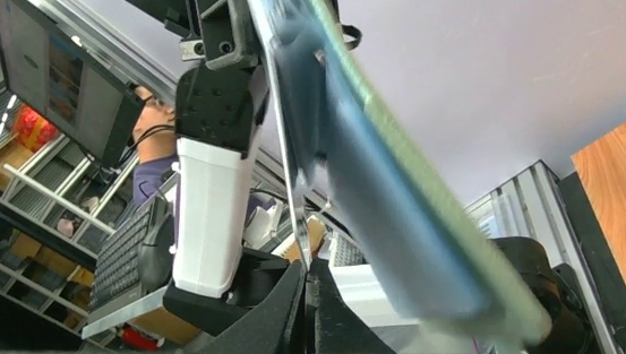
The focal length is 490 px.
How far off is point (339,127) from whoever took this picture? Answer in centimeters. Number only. 11.5
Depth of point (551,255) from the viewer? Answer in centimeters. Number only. 58.4
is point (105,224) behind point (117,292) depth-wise yes
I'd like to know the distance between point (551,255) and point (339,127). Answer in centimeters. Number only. 56.1
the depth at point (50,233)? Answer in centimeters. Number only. 409.9
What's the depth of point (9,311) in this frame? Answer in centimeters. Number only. 405.2
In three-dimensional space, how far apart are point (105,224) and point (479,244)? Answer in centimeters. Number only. 448.0
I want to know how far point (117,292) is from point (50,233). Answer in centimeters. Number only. 390.1
